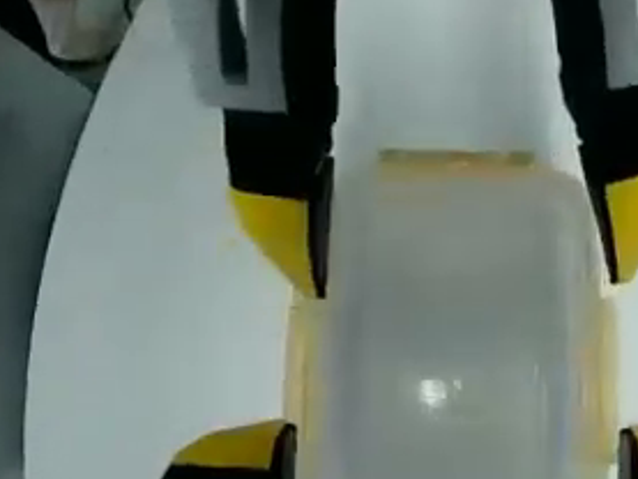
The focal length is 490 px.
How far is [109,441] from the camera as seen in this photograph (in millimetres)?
252

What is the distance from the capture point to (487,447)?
208 millimetres

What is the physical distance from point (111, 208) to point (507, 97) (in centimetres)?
26.9

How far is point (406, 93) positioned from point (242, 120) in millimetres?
211

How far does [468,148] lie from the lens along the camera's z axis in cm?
26.6

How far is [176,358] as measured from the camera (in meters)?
0.261

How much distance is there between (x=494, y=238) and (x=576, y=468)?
5.07 inches

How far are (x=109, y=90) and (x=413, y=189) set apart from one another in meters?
0.259

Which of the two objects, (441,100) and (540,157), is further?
(441,100)

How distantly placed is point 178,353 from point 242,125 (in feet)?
0.629

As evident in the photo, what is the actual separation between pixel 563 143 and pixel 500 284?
9.5 cm

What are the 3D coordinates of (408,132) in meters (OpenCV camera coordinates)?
(0.052, -0.064, 0.279)

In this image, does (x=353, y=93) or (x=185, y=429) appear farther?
(x=353, y=93)

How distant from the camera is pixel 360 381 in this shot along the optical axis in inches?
9.23

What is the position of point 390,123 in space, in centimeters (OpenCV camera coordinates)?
(4.2, -7.0, 28.4)

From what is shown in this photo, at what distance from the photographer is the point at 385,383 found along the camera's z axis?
23.1cm

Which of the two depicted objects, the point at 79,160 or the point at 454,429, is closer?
the point at 454,429

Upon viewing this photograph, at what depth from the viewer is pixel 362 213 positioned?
0.266m

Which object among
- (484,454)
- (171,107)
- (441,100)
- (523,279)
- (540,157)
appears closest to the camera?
(484,454)

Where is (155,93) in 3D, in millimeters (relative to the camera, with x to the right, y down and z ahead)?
(-128, -104, 339)

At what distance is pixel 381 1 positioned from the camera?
32.8 centimetres

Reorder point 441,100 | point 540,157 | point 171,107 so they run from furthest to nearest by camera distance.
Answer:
point 171,107
point 441,100
point 540,157

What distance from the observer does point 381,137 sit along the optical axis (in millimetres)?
283
